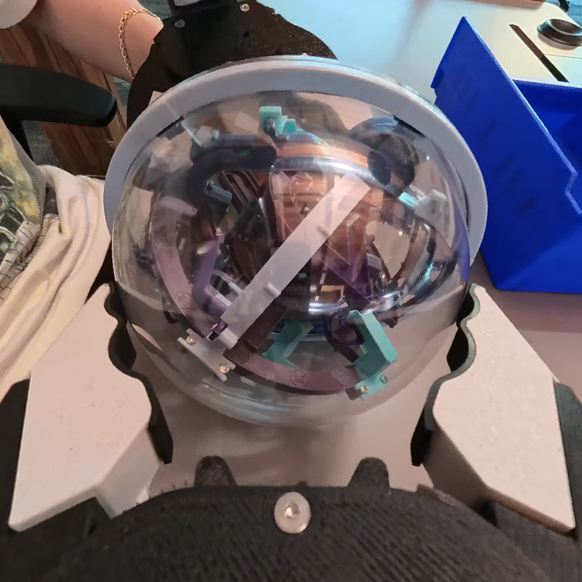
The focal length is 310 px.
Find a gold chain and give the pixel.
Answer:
(122, 24)

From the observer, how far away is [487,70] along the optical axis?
28.1cm

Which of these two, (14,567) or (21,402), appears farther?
(21,402)

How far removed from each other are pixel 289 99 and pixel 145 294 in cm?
7.7

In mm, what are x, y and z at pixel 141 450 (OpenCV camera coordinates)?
(-31, 33, 65)

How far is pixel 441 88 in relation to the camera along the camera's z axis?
369 mm

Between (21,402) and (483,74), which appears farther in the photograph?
(483,74)

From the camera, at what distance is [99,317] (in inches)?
3.85

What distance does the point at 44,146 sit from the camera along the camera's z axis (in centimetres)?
128.8

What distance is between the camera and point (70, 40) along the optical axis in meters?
0.31

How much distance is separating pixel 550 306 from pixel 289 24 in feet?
0.98

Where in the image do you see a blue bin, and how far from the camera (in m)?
(562, 183), 0.205 m

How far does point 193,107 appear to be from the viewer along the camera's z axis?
0.316 ft

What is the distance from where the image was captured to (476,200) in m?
0.11

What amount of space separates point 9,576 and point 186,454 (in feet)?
0.49

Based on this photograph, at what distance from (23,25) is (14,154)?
64.2 centimetres

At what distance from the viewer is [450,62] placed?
1.145 ft

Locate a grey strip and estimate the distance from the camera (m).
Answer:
(290, 267), 0.090 m

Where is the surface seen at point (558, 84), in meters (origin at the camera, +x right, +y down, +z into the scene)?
(0.323, -0.249, 0.378)

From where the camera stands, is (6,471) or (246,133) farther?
(246,133)
